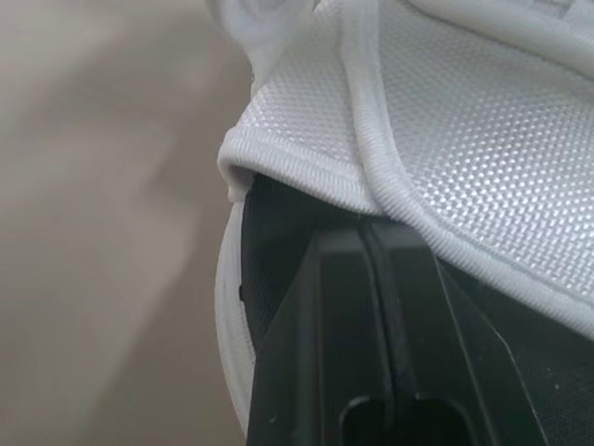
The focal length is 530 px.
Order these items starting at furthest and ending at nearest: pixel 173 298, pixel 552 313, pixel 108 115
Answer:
pixel 108 115
pixel 173 298
pixel 552 313

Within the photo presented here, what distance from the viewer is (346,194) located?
0.09 m

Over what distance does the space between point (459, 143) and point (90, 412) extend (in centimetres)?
8.0

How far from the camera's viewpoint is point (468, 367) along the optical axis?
5.8 cm

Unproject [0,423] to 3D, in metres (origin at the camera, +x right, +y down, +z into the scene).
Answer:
(-0.051, 0.034, 0.092)

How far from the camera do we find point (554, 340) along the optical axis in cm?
8.4

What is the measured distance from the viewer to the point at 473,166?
9.1cm

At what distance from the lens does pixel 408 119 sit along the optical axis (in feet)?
0.31

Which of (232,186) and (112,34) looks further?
(112,34)

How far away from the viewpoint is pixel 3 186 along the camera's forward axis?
0.12 m

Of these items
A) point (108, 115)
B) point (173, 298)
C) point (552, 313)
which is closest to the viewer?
point (552, 313)

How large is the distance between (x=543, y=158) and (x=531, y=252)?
0.02 m

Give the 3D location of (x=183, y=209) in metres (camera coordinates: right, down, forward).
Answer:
(-0.026, -0.003, 0.125)

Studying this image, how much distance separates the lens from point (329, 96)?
0.10 metres

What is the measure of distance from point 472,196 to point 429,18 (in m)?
0.04

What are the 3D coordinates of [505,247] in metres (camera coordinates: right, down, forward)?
(0.034, 0.004, 0.085)

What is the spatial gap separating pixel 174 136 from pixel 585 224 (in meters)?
0.10

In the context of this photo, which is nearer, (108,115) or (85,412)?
(85,412)

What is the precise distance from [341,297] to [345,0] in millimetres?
69

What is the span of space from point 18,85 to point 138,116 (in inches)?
1.33

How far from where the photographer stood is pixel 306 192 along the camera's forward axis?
90 millimetres

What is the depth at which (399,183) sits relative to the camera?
88 millimetres
